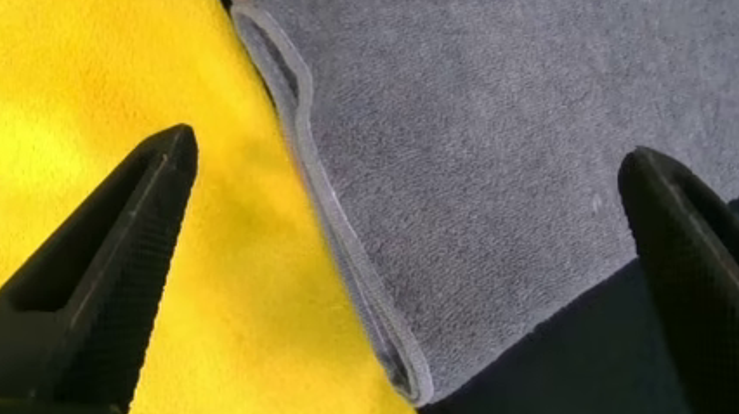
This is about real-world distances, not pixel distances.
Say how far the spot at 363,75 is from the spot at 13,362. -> about 6.5 in
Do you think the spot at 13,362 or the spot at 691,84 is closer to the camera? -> the spot at 13,362
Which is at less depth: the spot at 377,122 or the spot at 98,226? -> the spot at 98,226
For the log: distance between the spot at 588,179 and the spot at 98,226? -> about 8.6 in
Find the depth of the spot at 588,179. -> about 10.0 in
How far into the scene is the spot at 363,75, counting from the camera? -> about 8.3 in
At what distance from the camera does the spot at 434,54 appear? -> about 8.8 in
